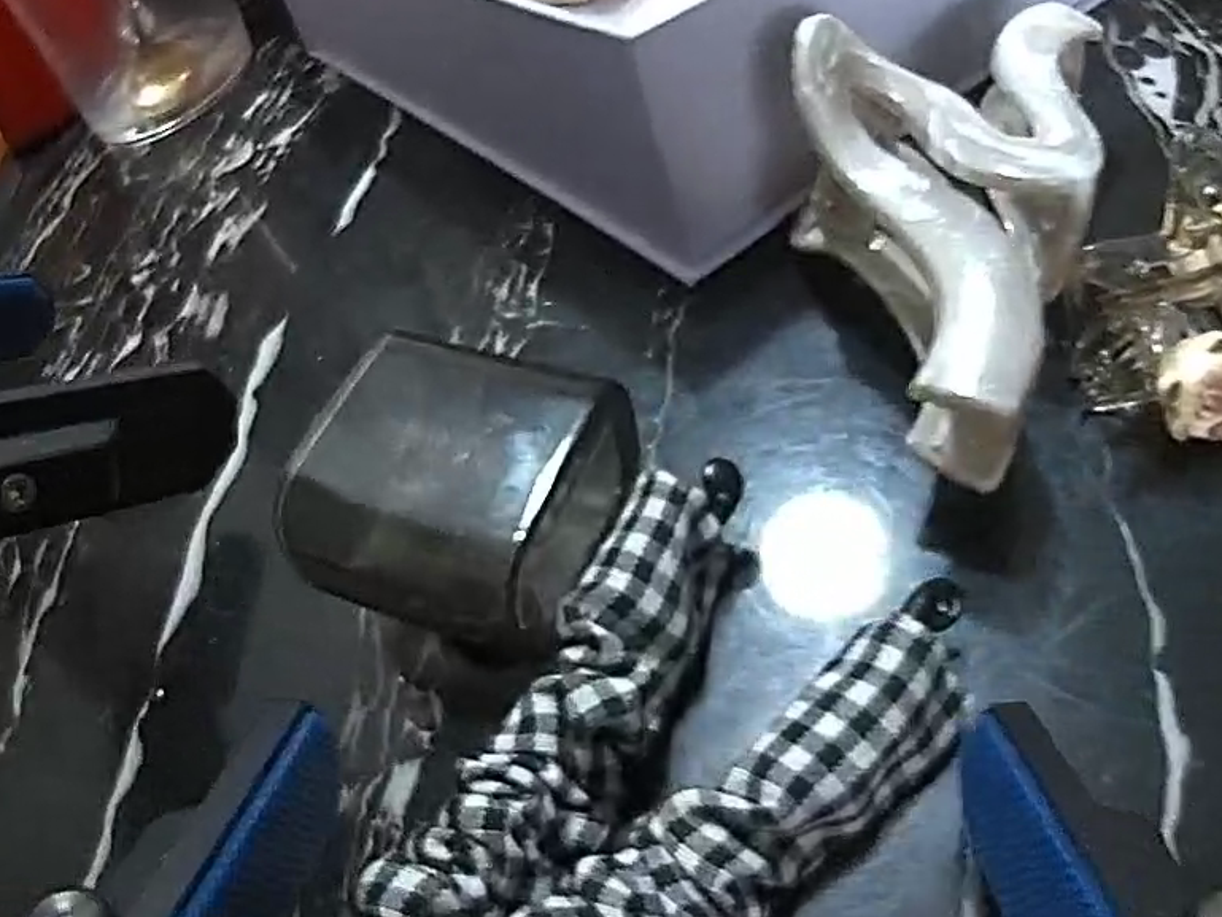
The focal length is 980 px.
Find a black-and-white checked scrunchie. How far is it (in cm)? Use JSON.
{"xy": [641, 855], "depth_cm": 11.6}
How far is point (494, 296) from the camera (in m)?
0.219
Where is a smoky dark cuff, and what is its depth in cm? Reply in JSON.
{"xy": [466, 498], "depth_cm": 13.7}
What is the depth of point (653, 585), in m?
0.140
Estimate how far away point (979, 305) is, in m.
0.140
